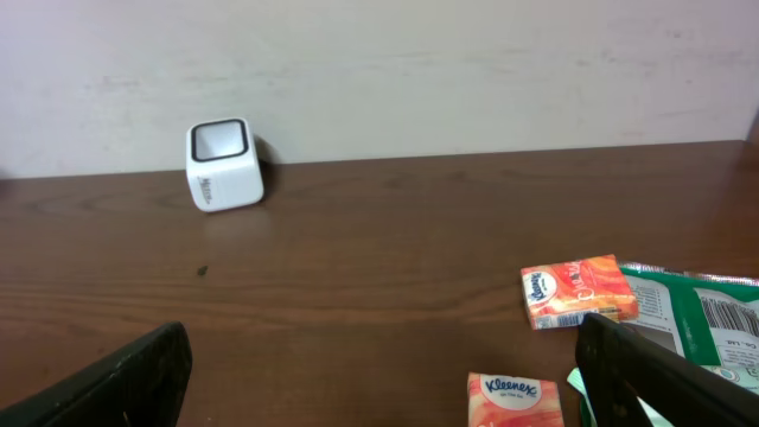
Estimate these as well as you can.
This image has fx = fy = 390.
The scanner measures 0.090 meters across.
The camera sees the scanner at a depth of 0.480 meters.
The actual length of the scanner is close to 0.126 meters.
